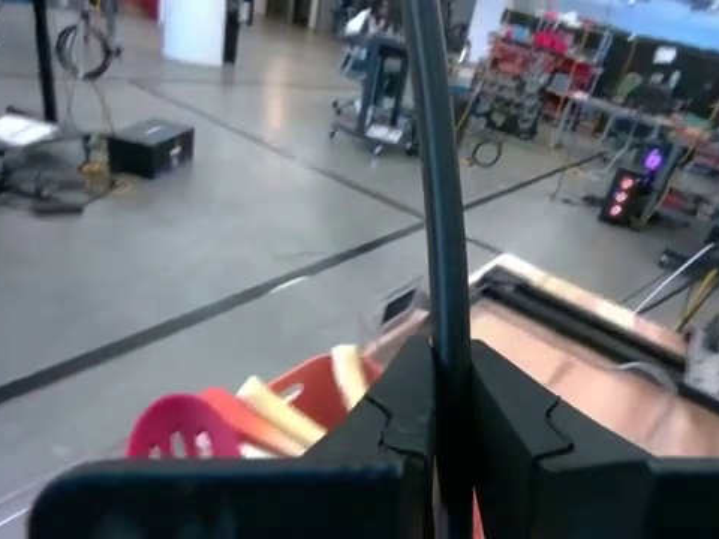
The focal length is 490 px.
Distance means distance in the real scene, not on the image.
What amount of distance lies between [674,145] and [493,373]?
4582 millimetres

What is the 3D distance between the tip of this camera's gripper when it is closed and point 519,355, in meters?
0.518

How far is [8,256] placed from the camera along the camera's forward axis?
2048 mm

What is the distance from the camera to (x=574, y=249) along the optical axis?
3.215 meters

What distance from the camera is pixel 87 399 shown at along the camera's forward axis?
59.80 inches

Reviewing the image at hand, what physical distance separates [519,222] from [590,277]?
757mm

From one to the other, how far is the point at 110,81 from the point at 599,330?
15.783 feet

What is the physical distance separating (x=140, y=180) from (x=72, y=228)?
68.6 cm

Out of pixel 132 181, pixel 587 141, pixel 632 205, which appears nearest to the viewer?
pixel 132 181

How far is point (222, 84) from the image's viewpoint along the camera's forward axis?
202.30 inches

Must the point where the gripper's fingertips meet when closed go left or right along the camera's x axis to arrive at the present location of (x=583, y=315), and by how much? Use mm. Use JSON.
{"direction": "right", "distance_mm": 305}

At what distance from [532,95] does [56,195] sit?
4.335 metres

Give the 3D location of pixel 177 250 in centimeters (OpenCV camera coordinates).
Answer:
(-83.4, -8.6, 232.6)

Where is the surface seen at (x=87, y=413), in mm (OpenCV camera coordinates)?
(-784, 420, 1471)

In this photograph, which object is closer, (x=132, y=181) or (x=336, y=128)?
(x=132, y=181)

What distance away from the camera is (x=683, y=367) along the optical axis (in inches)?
23.70

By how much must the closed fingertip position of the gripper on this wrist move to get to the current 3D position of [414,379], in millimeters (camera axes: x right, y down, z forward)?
(-11, -1, -26)

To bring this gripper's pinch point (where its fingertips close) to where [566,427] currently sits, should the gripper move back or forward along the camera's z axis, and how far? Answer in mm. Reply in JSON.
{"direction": "back", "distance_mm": 44}

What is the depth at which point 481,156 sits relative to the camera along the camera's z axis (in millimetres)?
4794

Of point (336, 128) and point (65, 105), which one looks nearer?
point (65, 105)

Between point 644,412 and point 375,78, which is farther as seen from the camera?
point 375,78

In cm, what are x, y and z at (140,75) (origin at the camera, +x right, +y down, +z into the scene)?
(-206.2, -183.7, 478.7)

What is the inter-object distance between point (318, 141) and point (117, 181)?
1.789m

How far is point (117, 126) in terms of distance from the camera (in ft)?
11.507

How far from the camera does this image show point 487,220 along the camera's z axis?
3.377 meters

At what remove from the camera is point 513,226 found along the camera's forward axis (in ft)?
11.085

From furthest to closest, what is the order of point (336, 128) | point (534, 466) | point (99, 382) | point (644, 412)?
1. point (336, 128)
2. point (99, 382)
3. point (644, 412)
4. point (534, 466)
